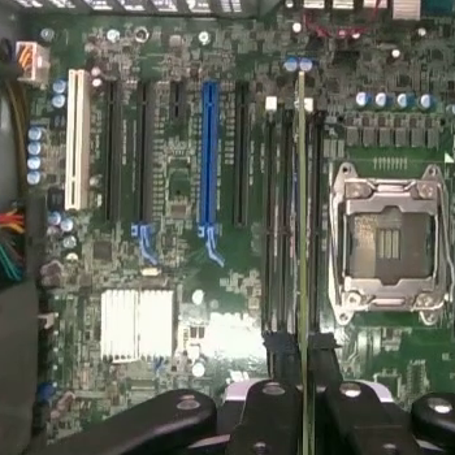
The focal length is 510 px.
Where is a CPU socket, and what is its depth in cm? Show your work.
Location: (390, 264)
Edge pixels: (391, 180), (391, 311)
Apparent size = 311 - 180 = 131 px
True size ≈ 8.3 cm
Depth = focal length · true size / apparent size = 510 · 8.3 / 131 = 32.3 cm
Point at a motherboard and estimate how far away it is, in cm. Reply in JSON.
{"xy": [168, 159], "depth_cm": 32.6}
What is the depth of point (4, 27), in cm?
30.5
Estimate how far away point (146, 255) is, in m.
0.309
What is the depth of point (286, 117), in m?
0.324
